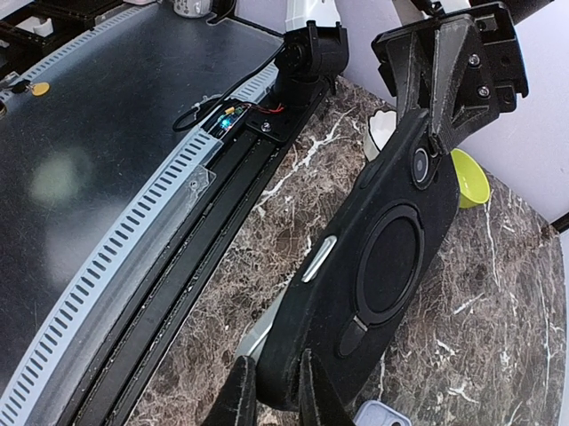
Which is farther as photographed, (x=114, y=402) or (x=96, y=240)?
(x=96, y=240)

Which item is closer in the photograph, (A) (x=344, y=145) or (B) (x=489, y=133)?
(A) (x=344, y=145)

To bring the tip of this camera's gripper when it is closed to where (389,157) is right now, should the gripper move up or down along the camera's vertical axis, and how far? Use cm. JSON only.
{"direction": "up", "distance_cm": 7.5}

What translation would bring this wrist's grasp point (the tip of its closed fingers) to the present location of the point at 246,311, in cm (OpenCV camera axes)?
(-3.2, 5.1, 21.6)

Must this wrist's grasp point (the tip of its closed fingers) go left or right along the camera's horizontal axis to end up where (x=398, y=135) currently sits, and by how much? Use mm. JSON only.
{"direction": "right", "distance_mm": 53}

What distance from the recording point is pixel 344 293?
0.344 ft

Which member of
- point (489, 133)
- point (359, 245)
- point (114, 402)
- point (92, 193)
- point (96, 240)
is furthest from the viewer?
point (489, 133)

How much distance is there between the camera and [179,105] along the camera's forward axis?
0.420 meters

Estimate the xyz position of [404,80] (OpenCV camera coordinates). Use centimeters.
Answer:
(7.0, -7.3, 14.5)

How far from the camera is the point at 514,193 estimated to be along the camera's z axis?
0.558 m

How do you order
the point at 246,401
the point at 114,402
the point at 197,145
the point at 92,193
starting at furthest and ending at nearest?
the point at 197,145
the point at 92,193
the point at 114,402
the point at 246,401

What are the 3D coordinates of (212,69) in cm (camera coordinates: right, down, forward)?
(-11.1, -24.9, 47.9)

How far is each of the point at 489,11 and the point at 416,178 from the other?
0.386ft

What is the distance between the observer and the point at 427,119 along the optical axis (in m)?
0.123

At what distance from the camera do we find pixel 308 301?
0.307ft

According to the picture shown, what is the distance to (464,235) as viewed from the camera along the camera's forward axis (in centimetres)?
44.5

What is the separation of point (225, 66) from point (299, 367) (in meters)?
0.519

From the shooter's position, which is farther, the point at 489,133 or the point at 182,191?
the point at 489,133

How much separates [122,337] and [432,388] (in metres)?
0.372

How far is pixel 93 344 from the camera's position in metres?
0.249

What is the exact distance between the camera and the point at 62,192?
31.2cm

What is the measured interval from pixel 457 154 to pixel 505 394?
41.7 centimetres

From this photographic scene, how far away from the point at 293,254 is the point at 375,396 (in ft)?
0.644

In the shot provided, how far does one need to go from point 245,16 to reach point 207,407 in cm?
72.4

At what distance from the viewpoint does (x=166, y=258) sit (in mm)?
313

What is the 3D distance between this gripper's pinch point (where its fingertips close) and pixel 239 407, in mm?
33

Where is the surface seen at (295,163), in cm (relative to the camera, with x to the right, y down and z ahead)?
(2.7, -7.0, 42.1)
